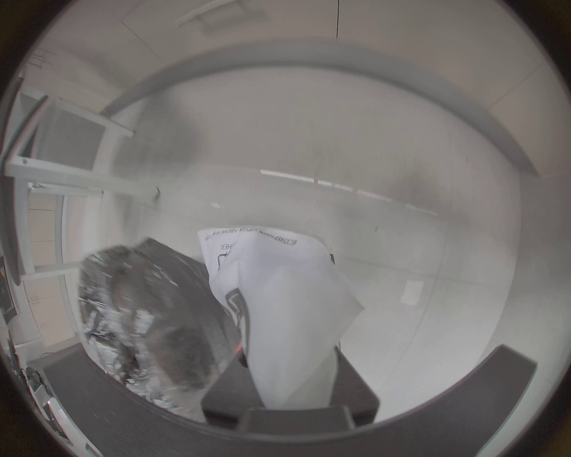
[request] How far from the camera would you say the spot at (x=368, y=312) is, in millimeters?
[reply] 276 millimeters
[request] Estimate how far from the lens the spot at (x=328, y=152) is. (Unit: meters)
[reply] 0.286 meters
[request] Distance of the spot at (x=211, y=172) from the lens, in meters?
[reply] 0.325 meters
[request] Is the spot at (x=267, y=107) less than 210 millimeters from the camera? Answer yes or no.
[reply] no
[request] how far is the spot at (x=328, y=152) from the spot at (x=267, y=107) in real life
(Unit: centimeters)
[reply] 18.4 centimeters
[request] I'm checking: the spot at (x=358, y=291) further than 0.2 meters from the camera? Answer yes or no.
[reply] yes
